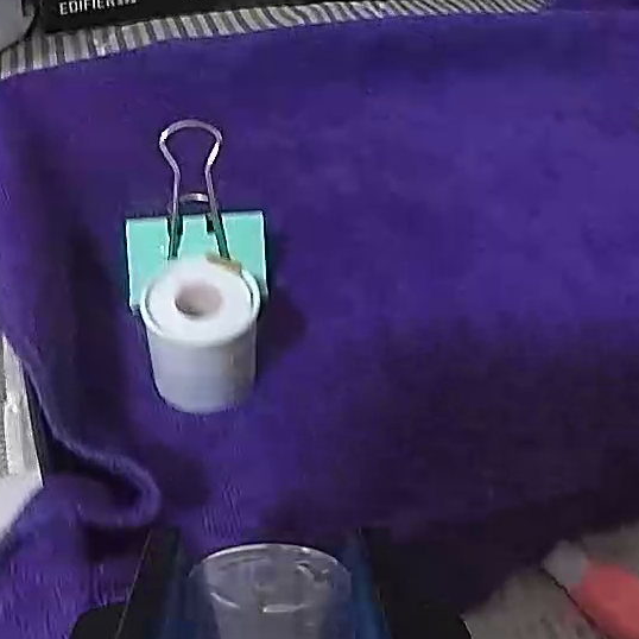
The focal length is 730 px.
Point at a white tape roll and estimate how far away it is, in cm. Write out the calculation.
Pixel: (201, 307)
Endpoints: (200, 258), (200, 412)
Size in the image = 412 - 258 = 154 px
True size ≈ 4.0 cm
Distance = focal length * true size / size in the image = 730 * 4.0 / 154 = 19.0 cm
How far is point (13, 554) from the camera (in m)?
0.132
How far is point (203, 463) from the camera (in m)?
0.186
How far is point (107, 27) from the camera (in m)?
0.343
